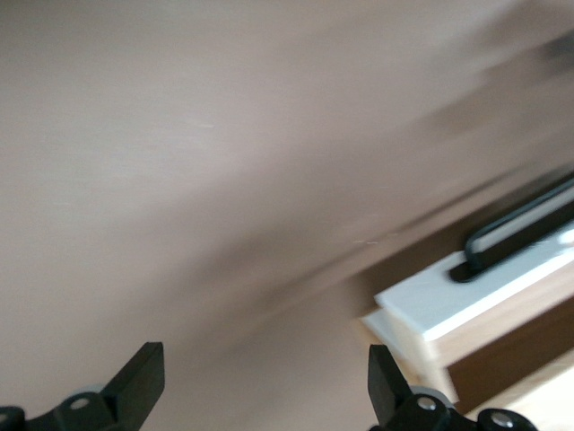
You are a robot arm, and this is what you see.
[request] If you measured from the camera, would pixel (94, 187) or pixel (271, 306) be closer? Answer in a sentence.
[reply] Looking at pixel (94, 187) and pixel (271, 306), the camera sits closer to pixel (94, 187).
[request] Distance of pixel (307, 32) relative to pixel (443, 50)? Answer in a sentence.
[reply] From pixel (443, 50) to pixel (307, 32) it is 170 millimeters.
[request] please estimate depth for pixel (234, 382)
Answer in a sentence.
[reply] In this image, the depth of pixel (234, 382) is roughly 425 millimeters.
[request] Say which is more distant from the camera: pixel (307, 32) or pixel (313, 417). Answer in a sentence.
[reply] Out of pixel (307, 32) and pixel (313, 417), the one further from the camera is pixel (313, 417).
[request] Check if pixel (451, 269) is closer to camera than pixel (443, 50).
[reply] yes
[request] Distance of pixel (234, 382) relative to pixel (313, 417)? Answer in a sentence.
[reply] A straight line from pixel (313, 417) to pixel (234, 382) would be 123 millimeters long.
